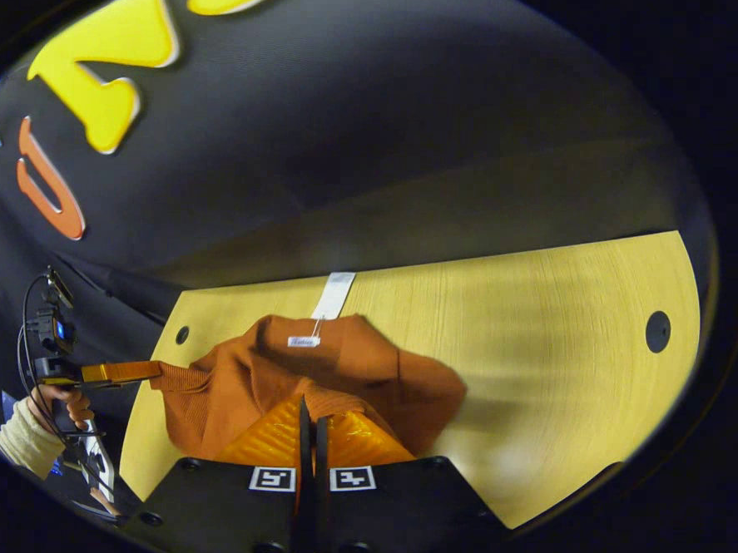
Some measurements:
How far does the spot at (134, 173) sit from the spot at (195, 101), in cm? roughly 13 cm
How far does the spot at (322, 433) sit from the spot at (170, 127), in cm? roughly 24 cm
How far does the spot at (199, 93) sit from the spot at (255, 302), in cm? roughly 42 cm
